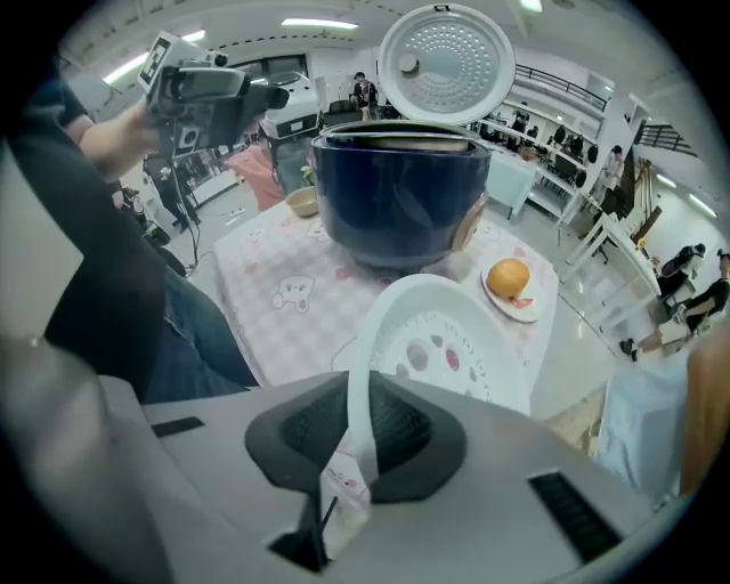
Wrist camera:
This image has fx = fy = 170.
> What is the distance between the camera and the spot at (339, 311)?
Roughly 12.0 inches
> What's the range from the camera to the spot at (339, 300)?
Roughly 12.5 inches
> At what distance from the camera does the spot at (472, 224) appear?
Roughly 8.7 inches
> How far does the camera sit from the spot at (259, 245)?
Roughly 16.4 inches
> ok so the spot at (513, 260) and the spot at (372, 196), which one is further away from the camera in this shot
The spot at (513, 260)
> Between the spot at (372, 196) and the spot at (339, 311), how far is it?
Roughly 7.7 inches
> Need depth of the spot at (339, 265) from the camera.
Roughly 14.3 inches
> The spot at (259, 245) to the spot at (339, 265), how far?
Roughly 9.6 inches
